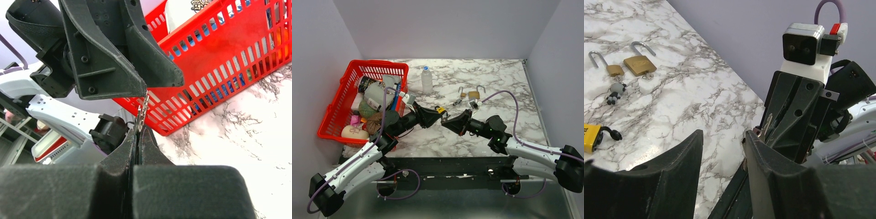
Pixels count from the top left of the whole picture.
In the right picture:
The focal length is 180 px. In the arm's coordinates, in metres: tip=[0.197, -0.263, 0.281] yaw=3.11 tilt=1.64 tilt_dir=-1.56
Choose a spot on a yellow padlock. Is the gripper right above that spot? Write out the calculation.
Yellow padlock: at (591, 136)
Spot straight below the gripper: (640, 211)
Offset right in the image ≈ -0.120 m
Offset up in the image ≈ 0.087 m
Image right, in the arm's axes = (cos(yaw), sin(yaw)) = (cos(3.11), sin(3.11)) = (-1.000, 0.032)
Image up, in the arm's axes = (-sin(yaw), cos(yaw)) = (-0.032, -1.000)
Move = offset right · image right + offset up · image up = -0.120 · (-1.000, 0.032) + 0.087 · (-0.032, -1.000) = (0.117, -0.091) m
Target = tip + move = (0.197, -0.263) + (0.117, -0.091) = (0.314, -0.354) m
Length of the move = √(0.117² + (-0.091)²) = 0.148 m
Lined up (within 0.02 m)? 0.148 ≥ 0.02, so no
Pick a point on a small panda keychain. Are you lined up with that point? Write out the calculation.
Small panda keychain: at (615, 91)
Spot straight below the gripper: (640, 211)
Offset right in the image ≈ -0.132 m
Offset up in the image ≈ 0.210 m
Image right, in the arm's axes = (cos(yaw), sin(yaw)) = (cos(3.11), sin(3.11)) = (-1.000, 0.032)
Image up, in the arm's axes = (-sin(yaw), cos(yaw)) = (-0.032, -1.000)
Move = offset right · image right + offset up · image up = -0.132 · (-1.000, 0.032) + 0.210 · (-0.032, -1.000) = (0.125, -0.214) m
Target = tip + move = (0.197, -0.263) + (0.125, -0.214) = (0.322, -0.477) m
Length of the move = √(0.125² + (-0.214)²) = 0.248 m
Lined up (within 0.02 m)? 0.248 ≥ 0.02, so no
